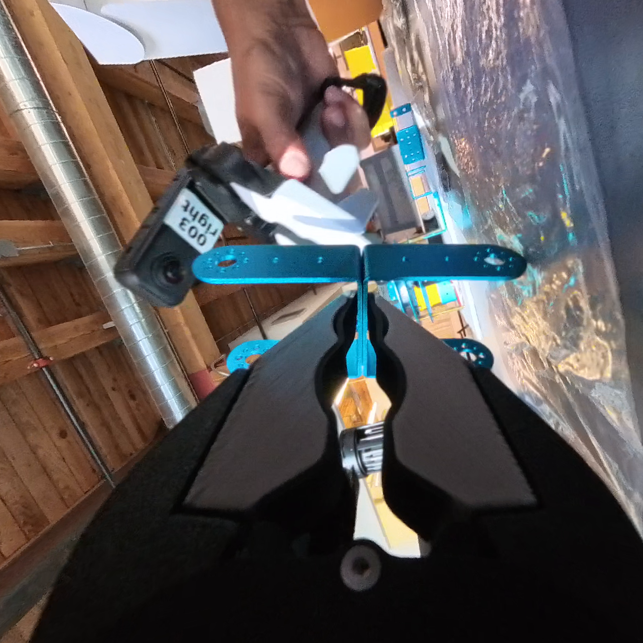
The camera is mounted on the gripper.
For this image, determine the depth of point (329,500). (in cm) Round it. 7 cm
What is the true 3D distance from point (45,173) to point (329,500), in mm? 3236 mm
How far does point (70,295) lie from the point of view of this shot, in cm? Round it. 311 cm
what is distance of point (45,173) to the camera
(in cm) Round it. 263 cm
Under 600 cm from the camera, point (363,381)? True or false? true
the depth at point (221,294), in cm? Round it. 445 cm
